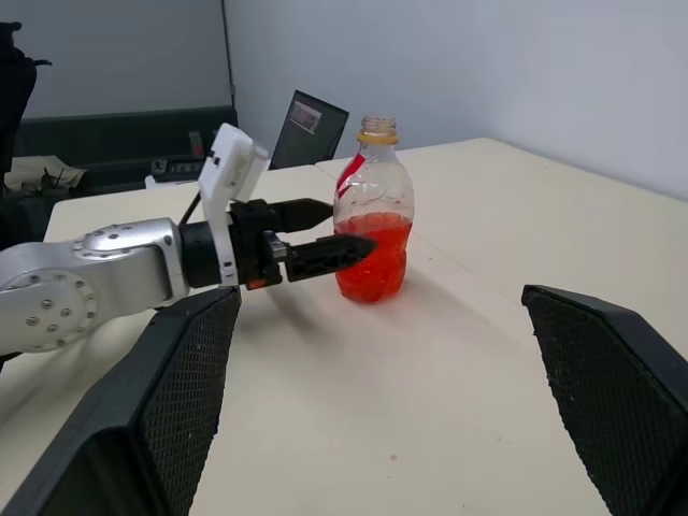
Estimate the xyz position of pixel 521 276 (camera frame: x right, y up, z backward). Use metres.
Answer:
(0.175, -0.015, -0.413)

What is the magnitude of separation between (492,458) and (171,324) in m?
0.228

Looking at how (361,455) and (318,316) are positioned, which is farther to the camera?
(318,316)

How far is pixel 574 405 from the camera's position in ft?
0.272

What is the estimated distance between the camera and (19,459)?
0.789 ft

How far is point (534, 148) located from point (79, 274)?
76.2cm

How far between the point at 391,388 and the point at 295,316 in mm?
107

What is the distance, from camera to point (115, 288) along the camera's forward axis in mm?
267

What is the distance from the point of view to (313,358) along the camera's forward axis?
313 millimetres

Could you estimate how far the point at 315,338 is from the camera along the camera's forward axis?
1.091 ft

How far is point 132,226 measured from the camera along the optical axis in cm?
28.5

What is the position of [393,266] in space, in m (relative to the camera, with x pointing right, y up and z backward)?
(0.044, -0.004, -0.358)

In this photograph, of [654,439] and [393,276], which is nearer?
[654,439]

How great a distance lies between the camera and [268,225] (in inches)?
12.03

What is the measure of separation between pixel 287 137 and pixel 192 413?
1004 millimetres

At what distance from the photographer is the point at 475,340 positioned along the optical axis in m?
0.333

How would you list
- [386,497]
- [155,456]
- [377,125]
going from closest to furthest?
1. [155,456]
2. [386,497]
3. [377,125]

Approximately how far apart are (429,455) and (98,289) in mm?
222

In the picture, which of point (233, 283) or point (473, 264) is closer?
point (233, 283)

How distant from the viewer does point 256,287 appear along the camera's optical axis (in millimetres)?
320

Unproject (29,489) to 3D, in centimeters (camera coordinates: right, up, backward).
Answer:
(-3.8, -2.8, -5.2)

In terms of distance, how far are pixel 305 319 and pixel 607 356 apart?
29.1 cm

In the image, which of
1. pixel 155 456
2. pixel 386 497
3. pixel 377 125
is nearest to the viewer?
pixel 155 456
